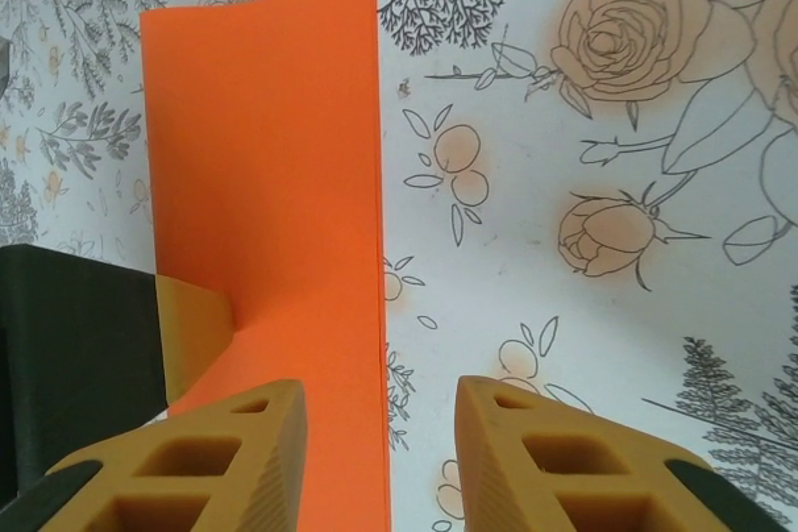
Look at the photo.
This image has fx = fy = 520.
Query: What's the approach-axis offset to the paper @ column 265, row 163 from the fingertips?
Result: 8.7 cm.
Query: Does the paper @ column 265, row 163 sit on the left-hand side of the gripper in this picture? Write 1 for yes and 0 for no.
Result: 1
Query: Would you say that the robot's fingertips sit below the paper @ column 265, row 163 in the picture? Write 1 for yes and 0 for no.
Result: 1.
